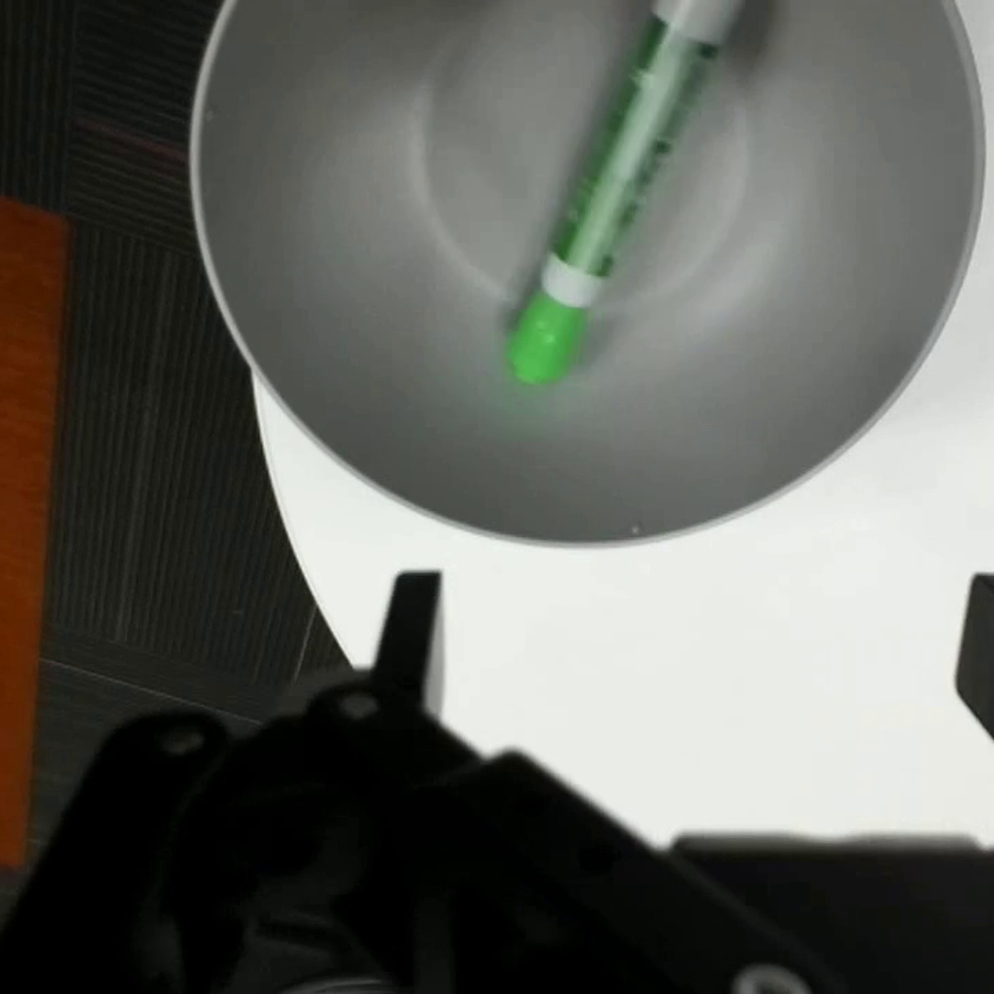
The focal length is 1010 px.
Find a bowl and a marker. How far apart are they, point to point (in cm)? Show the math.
Bowl: at (806, 330), depth ≈ 27.3 cm
Marker: at (623, 173), depth ≈ 26.5 cm
Difference in the image plane ≈ 6.4 cm
Depth difference = 27.3 − 26.5 = 0.8 cm
Distance = √(difference in the image plane² + depth difference²) = √(6.4² + 0.8²) = 6.4 cm
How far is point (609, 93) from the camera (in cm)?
27.2
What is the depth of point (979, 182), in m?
0.219
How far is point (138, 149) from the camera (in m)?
1.038
